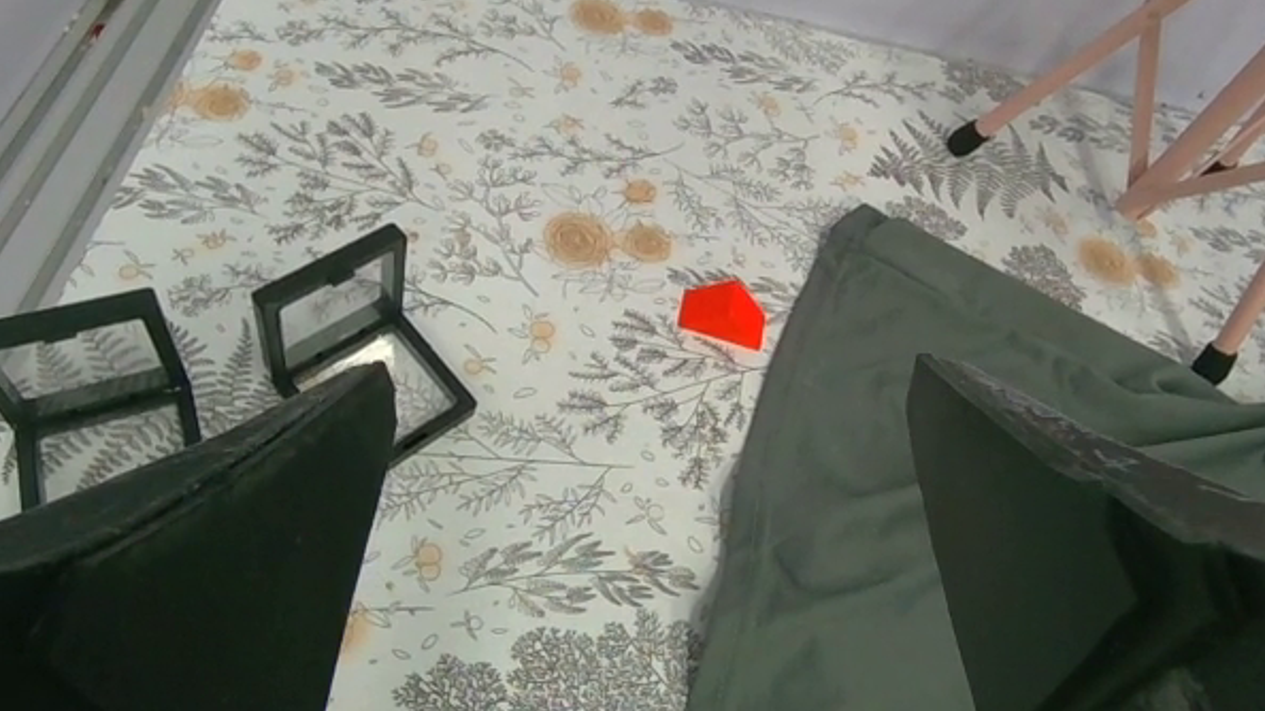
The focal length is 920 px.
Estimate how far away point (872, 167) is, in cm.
62.0
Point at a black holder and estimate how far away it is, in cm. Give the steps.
Location: (111, 399)
Edge pixels: (3, 414), (176, 347)
Span in the image = √((176 − 3)² + (414 − 347)²) = 186 px
Real span ≈ 7.6 cm
Depth = focal length × real span ÷ span in the image = 920 × 7.6 ÷ 186 = 37.6 cm
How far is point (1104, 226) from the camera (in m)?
0.64
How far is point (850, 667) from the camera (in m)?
0.40
